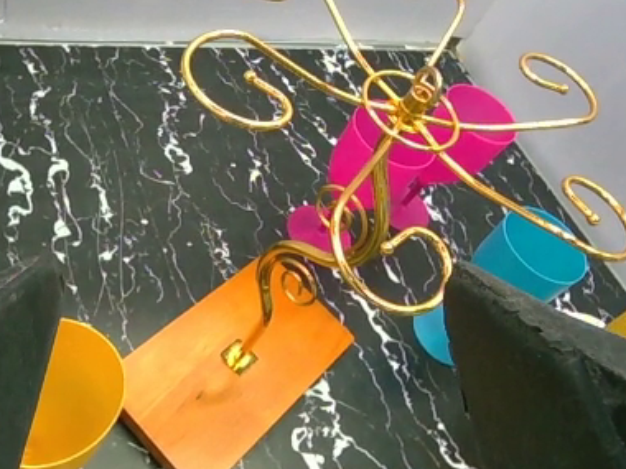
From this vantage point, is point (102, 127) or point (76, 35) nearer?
point (102, 127)

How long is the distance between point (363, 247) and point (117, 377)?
16.3cm

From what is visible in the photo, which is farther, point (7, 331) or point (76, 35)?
point (76, 35)

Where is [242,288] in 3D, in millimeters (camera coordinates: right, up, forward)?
(-65, -50, 597)

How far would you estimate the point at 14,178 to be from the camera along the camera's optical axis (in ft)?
1.914

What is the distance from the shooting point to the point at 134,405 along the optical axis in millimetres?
493

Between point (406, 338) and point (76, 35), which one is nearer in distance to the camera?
point (406, 338)

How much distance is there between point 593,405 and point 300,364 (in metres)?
0.502

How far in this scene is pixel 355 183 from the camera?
0.923 ft

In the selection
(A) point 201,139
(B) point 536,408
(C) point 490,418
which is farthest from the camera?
(A) point 201,139

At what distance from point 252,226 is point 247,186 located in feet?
0.172

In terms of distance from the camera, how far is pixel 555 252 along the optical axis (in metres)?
0.605

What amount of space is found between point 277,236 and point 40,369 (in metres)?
0.545

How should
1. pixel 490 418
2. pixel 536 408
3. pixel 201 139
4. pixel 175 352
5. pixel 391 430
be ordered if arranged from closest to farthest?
1. pixel 536 408
2. pixel 490 418
3. pixel 175 352
4. pixel 391 430
5. pixel 201 139

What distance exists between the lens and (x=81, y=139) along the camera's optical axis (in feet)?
2.110

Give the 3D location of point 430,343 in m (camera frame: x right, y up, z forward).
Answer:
(0.118, -0.110, 0.677)

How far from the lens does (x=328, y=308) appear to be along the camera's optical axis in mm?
653

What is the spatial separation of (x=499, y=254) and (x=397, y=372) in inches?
6.22

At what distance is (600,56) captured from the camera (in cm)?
90.6

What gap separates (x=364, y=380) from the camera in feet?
2.038

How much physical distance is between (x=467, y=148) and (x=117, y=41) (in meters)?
0.425

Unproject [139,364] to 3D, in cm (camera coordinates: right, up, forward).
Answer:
(-13.9, -10.4, 51.3)

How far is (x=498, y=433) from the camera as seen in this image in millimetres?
120
